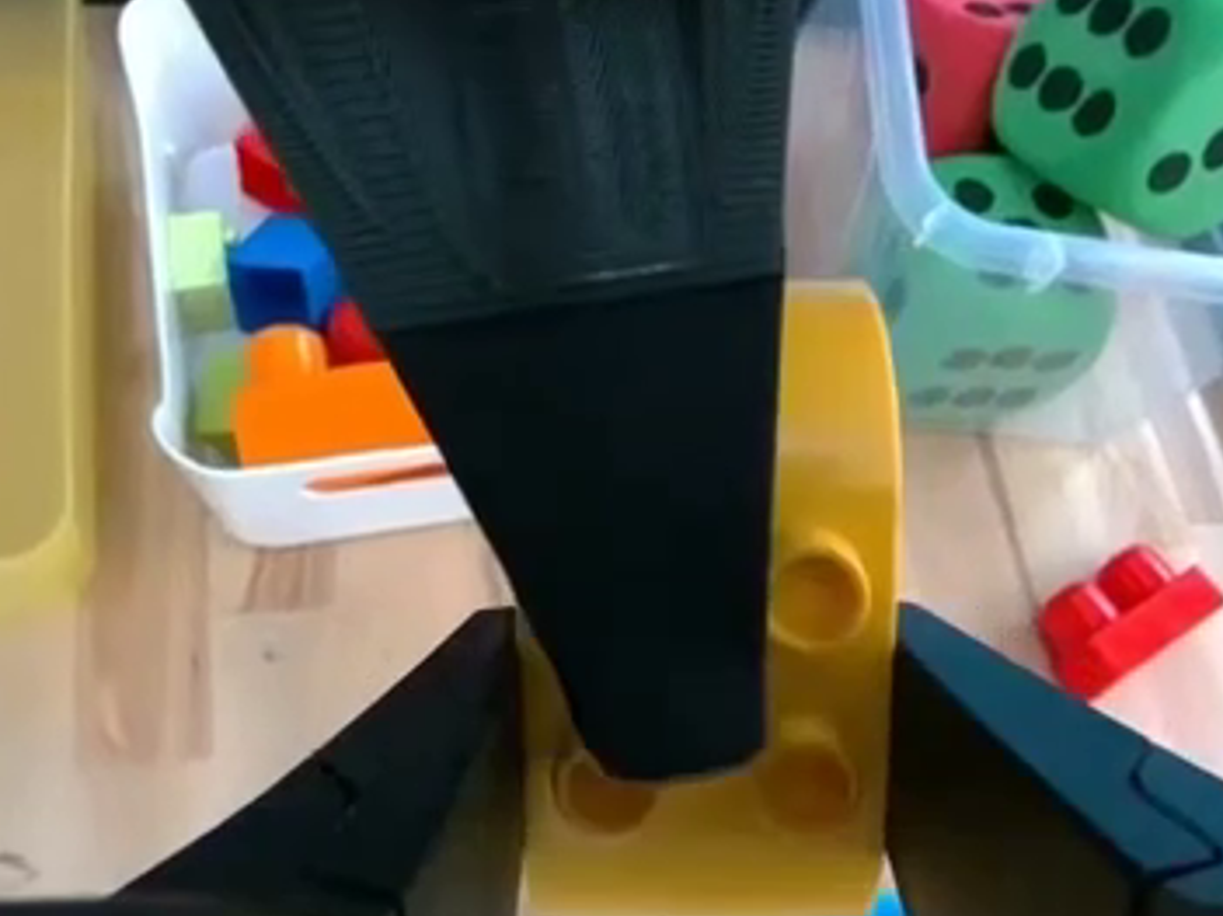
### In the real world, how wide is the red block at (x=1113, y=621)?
approx. 3.8 cm

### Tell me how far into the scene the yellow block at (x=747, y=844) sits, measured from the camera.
approx. 9.9 cm

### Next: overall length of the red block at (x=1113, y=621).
approx. 6.4 cm

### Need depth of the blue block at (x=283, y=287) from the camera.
approx. 39.6 cm

